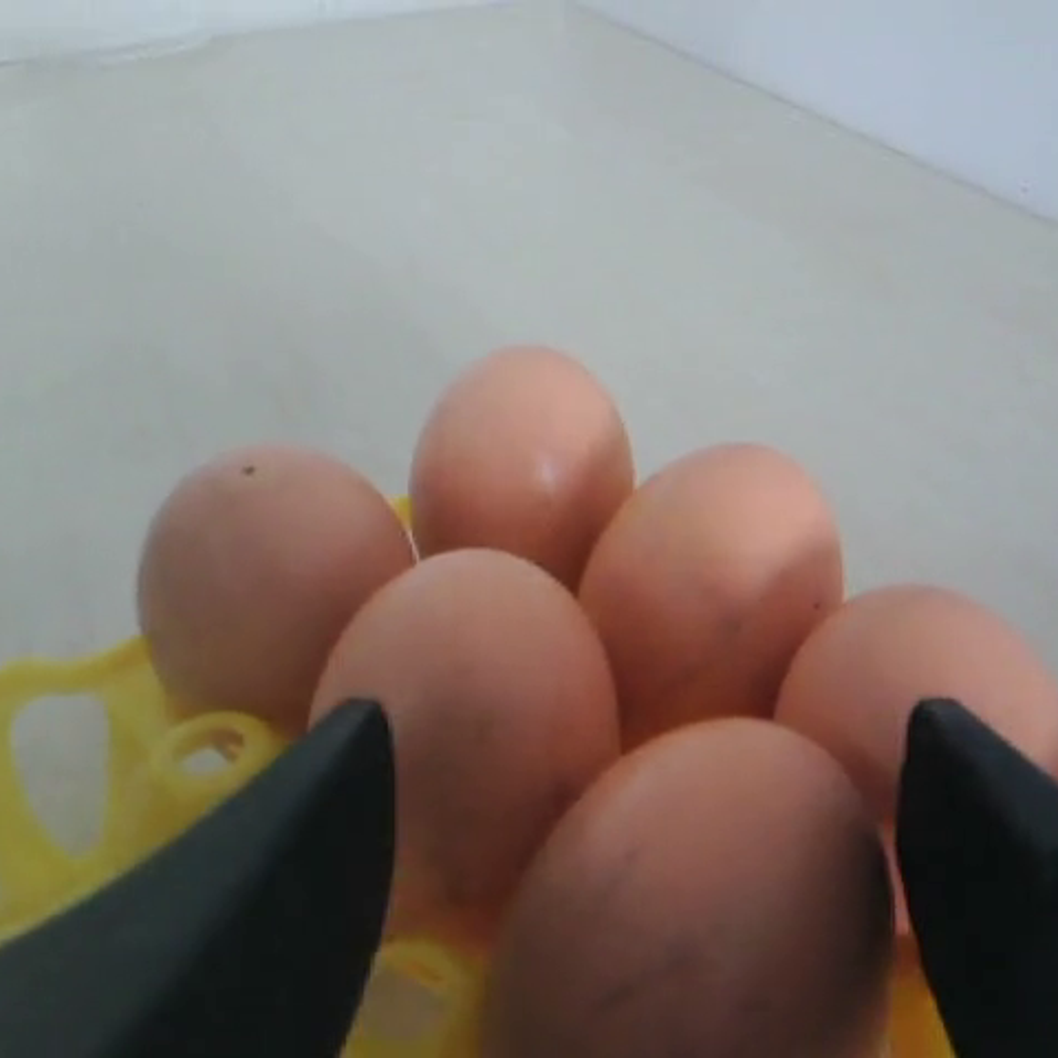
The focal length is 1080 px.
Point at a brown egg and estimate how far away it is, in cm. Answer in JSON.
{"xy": [270, 545], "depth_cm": 16.3}
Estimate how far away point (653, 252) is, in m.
0.413
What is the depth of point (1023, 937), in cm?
8.7
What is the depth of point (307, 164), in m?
0.480
